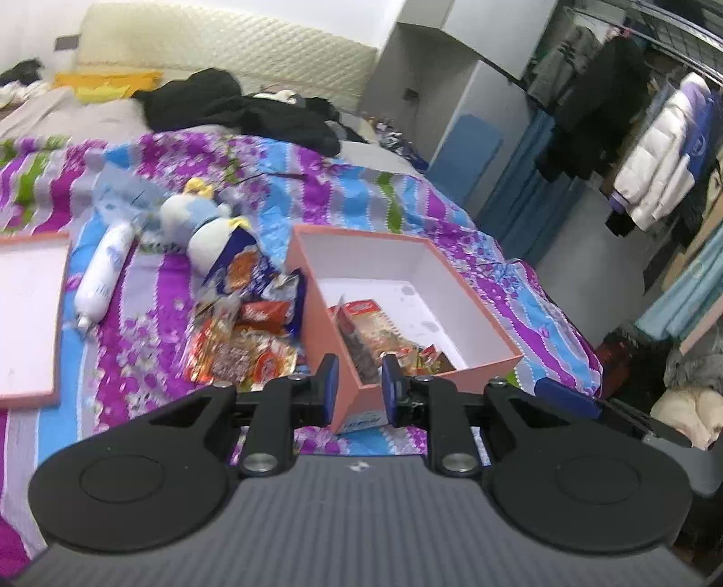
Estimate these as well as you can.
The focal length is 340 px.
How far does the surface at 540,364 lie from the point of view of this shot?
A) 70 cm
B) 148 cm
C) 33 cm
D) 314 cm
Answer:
A)
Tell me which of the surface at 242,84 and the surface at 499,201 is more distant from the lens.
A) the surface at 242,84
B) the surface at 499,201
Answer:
B)
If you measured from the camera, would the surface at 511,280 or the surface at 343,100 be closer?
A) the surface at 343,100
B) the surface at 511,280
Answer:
B)
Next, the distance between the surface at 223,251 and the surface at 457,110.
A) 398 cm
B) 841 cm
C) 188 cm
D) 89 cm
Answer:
C)
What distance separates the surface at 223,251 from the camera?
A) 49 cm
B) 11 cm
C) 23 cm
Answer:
A)
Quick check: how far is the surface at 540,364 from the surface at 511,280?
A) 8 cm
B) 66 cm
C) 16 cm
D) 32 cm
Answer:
D)
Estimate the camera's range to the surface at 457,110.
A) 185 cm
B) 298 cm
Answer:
A)
